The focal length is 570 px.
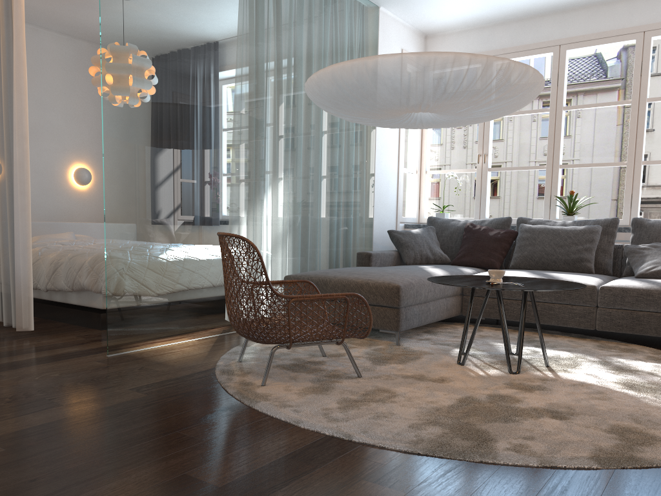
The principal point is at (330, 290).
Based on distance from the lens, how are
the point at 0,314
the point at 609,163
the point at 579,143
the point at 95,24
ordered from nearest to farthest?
the point at 0,314, the point at 609,163, the point at 95,24, the point at 579,143

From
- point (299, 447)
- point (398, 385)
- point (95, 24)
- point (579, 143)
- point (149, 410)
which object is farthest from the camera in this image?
point (579, 143)

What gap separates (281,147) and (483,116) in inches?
60.3

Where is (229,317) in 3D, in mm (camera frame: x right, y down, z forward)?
(-503, 132, 2840)

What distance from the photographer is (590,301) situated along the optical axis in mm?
3875

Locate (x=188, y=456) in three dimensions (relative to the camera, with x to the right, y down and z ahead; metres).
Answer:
(-0.46, 0.54, 1.86)

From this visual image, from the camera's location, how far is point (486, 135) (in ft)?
18.8

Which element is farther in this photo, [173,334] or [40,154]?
[40,154]

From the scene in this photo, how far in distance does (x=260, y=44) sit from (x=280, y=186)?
1.01 metres

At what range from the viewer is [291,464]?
1.81 m

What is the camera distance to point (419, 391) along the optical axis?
264cm

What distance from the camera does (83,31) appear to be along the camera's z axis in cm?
610

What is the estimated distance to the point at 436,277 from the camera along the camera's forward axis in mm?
3377

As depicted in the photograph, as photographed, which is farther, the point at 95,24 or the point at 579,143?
the point at 579,143

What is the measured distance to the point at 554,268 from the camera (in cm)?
460

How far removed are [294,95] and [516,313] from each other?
7.69ft

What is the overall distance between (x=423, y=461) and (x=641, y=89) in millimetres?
4506

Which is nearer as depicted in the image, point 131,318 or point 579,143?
point 131,318

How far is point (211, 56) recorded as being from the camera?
369 cm

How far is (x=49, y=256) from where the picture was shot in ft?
14.1

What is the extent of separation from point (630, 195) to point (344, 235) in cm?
255

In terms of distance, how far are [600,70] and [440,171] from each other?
57.6 metres

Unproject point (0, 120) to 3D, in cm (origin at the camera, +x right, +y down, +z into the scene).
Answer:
(-214, -110, 369)
